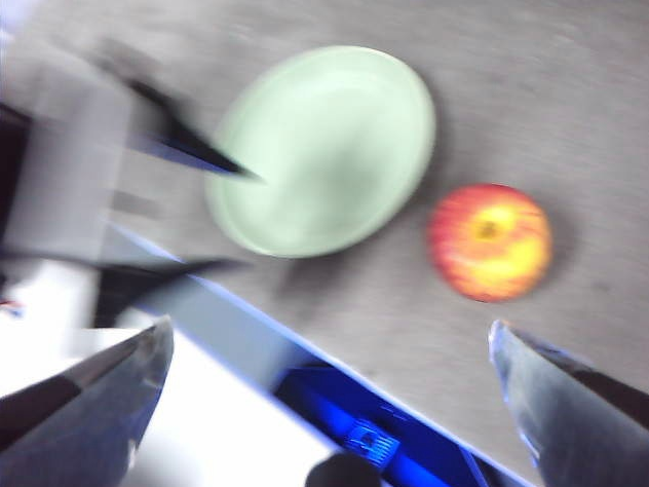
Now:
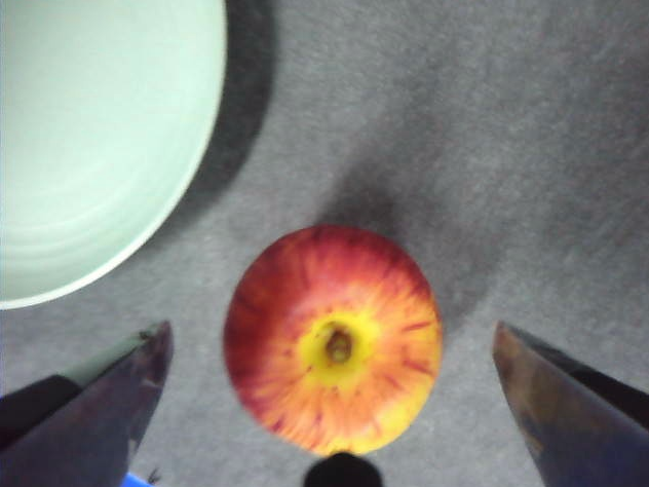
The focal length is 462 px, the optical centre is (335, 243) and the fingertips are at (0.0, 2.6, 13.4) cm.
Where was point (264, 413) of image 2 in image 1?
[448, 253]
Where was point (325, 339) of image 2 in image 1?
[481, 227]
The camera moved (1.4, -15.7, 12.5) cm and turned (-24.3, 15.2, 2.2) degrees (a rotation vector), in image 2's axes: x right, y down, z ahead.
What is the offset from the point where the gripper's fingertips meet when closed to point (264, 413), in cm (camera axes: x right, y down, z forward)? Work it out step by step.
In image 1: (448, 253)
Lens distortion: small
Without the rotation = (448, 253) rotated by (24.3, -15.2, -2.2) degrees = (322, 46)
Disparity in y = 46 - 413 = -367 px
Pixels from centre = 46 - 243 = -197 px
Depth = (focal length * move down - pixels from centre * move ahead) / disparity = (462 * (-15.7) - (-197) * 12.5) / (-367) = (-7253.4 - (-2462.5)) / (-367) = -4790.9 / (-367) = 13.1 cm
Right of the camera = (x - centre x) * depth / focal length = (264 - 335) * 13.1 / 462 = -2.0 cm
Down from the camera = (y - centre y) * depth / focal length = (413 - 243) * 13.1 / 462 = 4.8 cm
From the fingertips = (right, down, depth) - fingertips = (-2.0, 4.8, 13.1) - (0.0, 2.6, 13.4) = (-2.0, 2.2, -0.3) cm
Would the fingertips close on that exact spot? no
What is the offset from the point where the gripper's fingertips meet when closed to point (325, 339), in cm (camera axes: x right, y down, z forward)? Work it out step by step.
In image 1: (481, 227)
Lens distortion: small
Without the rotation = (481, 227) rotated by (24.3, -15.2, -2.2) degrees = (356, 16)
Disparity in y = 16 - 339 = -323 px
Pixels from centre = 16 - 243 = -227 px
Depth = (focal length * move down - pixels from centre * move ahead) / disparity = (462 * (-15.7) - (-227) * 12.5) / (-323) = (-7253.4 - (-2837.5)) / (-323) = -4415.9 / (-323) = 13.7 cm
Right of the camera = (x - centre x) * depth / focal length = (325 - 335) * 13.7 / 462 = -0.3 cm
Down from the camera = (y - centre y) * depth / focal length = (339 - 243) * 13.7 / 462 = 2.8 cm
From the fingertips = (right, down, depth) - fingertips = (-0.3, 2.8, 13.7) - (0.0, 2.6, 13.4) = (-0.3, 0.2, 0.3) cm
Would the fingertips close on that exact spot? yes
